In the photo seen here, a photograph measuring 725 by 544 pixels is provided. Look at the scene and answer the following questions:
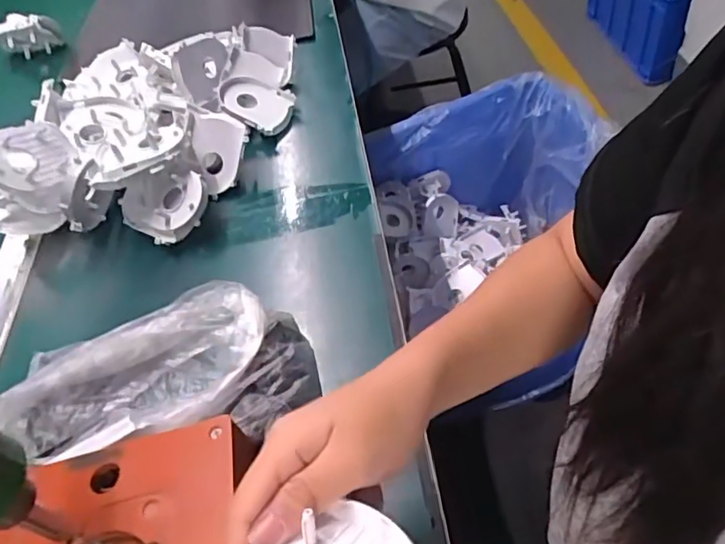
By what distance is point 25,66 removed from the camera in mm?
859

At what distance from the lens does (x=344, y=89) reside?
2.233 feet

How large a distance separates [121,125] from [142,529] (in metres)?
0.445

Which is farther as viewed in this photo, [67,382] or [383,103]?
[383,103]

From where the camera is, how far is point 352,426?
0.261 metres

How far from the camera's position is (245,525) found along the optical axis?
0.248 m

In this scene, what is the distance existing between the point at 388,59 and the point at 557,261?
2.814 feet

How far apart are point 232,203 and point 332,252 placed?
0.135 meters

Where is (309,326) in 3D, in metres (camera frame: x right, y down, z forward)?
(-0.044, 0.045, 0.478)

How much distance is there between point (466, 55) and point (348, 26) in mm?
452

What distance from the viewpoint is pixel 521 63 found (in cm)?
157.1

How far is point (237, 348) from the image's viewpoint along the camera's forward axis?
434mm

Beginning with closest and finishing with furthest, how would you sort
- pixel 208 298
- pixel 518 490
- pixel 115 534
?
pixel 115 534 → pixel 518 490 → pixel 208 298

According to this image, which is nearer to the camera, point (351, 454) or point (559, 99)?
point (351, 454)

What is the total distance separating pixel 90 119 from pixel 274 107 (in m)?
0.191

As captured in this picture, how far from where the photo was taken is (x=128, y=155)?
0.542 m

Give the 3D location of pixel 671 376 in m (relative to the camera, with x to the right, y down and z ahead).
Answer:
(0.134, 0.045, 0.234)

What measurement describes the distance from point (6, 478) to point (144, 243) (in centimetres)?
33.5

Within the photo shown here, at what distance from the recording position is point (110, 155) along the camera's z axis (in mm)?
531

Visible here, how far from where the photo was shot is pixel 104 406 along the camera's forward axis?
453 millimetres

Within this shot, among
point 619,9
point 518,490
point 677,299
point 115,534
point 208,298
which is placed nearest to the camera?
point 677,299

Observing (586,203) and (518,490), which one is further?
(518,490)

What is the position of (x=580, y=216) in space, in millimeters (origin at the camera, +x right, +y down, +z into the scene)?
(147, -37, 363)
